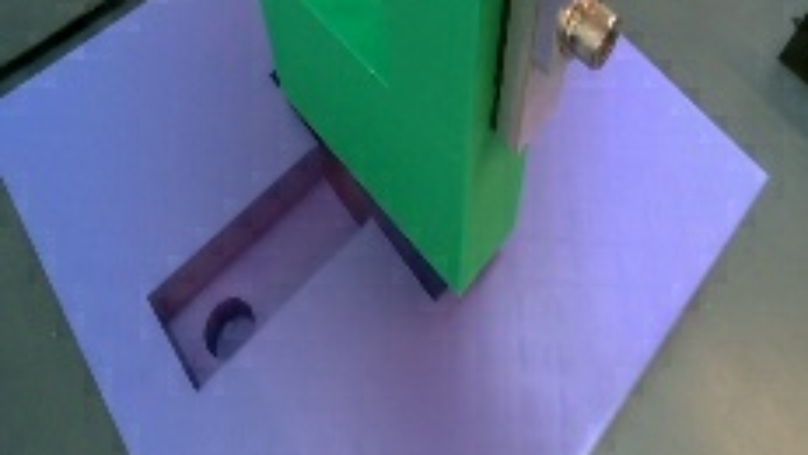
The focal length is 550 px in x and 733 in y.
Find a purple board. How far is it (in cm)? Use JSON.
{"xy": [383, 449], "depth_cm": 17.7}
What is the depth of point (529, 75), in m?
0.121
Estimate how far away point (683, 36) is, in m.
0.330
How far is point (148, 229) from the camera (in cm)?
20.3
